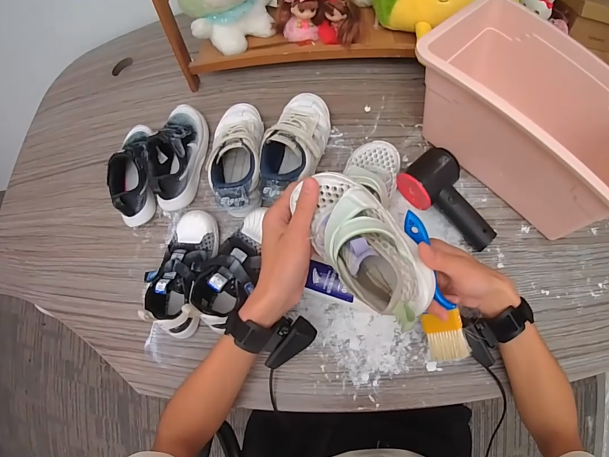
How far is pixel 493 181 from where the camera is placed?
1.456 feet

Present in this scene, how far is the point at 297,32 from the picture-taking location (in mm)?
533

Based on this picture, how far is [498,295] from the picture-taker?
1.076ft

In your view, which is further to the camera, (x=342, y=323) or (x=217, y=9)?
(x=217, y=9)

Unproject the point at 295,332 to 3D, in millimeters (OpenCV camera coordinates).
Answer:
(-11, 112, 367)

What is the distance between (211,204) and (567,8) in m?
0.754

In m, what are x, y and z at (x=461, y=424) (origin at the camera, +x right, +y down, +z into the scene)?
(0.298, 0.386, 0.553)

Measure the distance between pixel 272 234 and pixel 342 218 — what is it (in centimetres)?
7.7

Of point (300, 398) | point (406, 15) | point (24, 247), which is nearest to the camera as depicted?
point (300, 398)

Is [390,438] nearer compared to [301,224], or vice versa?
[301,224]

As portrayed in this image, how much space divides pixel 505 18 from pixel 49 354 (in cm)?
199.1

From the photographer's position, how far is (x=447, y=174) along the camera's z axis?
427 mm

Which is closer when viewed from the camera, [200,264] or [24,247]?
[200,264]

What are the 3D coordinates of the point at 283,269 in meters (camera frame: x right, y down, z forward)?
(-0.021, 0.040, 0.342)

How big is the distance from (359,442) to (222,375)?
28.8 centimetres

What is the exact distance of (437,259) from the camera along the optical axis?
302 mm

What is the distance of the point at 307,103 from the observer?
1.641 ft

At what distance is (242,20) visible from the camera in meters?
0.527

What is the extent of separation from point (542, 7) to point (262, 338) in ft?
2.278

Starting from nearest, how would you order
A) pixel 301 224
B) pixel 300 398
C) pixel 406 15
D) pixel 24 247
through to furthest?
pixel 301 224
pixel 300 398
pixel 406 15
pixel 24 247

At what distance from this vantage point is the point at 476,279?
31.8 cm

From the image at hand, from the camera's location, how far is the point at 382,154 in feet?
1.511

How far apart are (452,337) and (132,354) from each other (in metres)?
0.438
